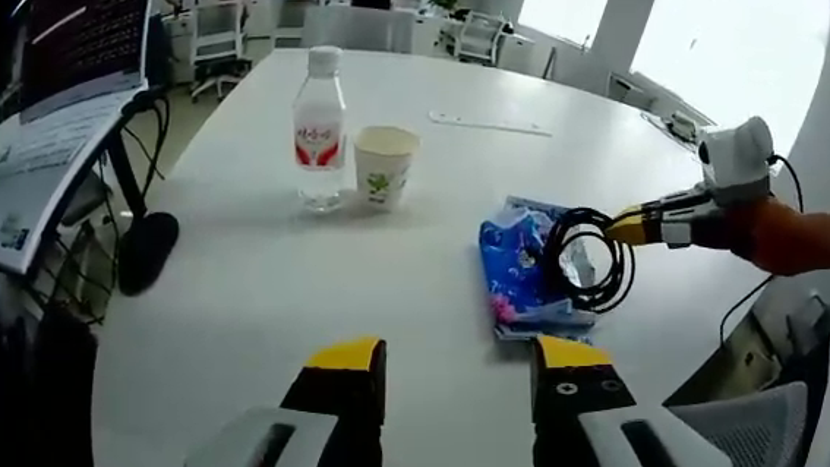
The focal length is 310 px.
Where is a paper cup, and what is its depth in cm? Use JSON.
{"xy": [376, 177], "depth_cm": 31.3}
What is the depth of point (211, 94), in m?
2.07
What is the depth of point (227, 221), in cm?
26.7
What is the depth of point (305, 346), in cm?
20.1
